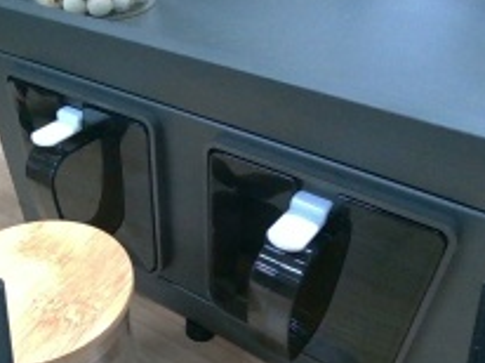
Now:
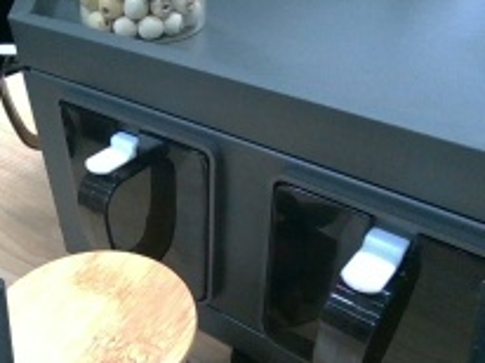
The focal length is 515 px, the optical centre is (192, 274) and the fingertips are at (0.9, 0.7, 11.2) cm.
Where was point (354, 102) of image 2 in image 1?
[285, 72]
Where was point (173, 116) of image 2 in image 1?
[114, 89]
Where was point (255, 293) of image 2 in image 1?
[201, 262]
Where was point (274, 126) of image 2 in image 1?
[209, 95]
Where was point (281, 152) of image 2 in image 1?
[214, 120]
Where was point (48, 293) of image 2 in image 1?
out of view
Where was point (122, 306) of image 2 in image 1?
[63, 271]
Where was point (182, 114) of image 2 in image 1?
[123, 86]
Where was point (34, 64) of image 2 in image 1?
out of view
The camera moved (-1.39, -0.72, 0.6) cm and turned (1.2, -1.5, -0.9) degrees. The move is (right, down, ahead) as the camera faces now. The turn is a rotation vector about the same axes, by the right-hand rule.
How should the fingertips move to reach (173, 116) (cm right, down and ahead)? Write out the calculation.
In image 1: (114, 89)
Lens distortion: small
With the camera's turn undone = (114, 89) rotated by (-1.2, 1.5, 0.9) degrees = (131, 101)
Disparity in x = 131 − 173 = -42 px
Pixels from centre = 131 − 192 = -61 px
Depth = (focal length × move right − pixels from centre × move ahead) / disparity = (515 × (-1.39) − (-61) × 0.6) / (-42) = (-715.85 − (-36.6)) / (-42) = -679.25 / (-42) = 16.2 cm
Right of the camera = (x − centre x) × depth / focal length = (173 − 192) × 16.2 / 515 = -0.6 cm
Down from the camera = (y − centre y) × depth / focal length = (116 − 274) × 16.2 / 515 = -5.0 cm
Offset = (right, down, depth) − fingertips = (-0.6, -5.0, 16.2) − (0.9, 0.7, 11.2) = (-1.5, -5.7, 5.0) cm
Between the fingers? no
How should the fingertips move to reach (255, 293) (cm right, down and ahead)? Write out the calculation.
In image 1: (201, 262)
Lens distortion: small
With the camera's turn undone = (201, 262) rotated by (-1.2, 1.5, 0.9) degrees = (215, 273)
Disparity in x = 215 − 255 = -40 px
Pixels from centre = 215 − 192 = 23 px
Depth = (focal length × move right − pixels from centre × move ahead) / disparity = (515 × (-1.39) − 23 × 0.6) / (-40) = (-715.85 − 13.8) / (-40) = -729.65 / (-40) = 18.2 cm
Right of the camera = (x − centre x) × depth / focal length = (255 − 192) × 18.2 / 515 = 2.2 cm
Down from the camera = (y − centre y) × depth / focal length = (293 − 274) × 18.2 / 515 = 0.7 cm
Offset = (right, down, depth) − fingertips = (2.2, 0.7, 18.2) − (0.9, 0.7, 11.2) = (1.3, 0.0, 7.0) cm
Between the fingers? no
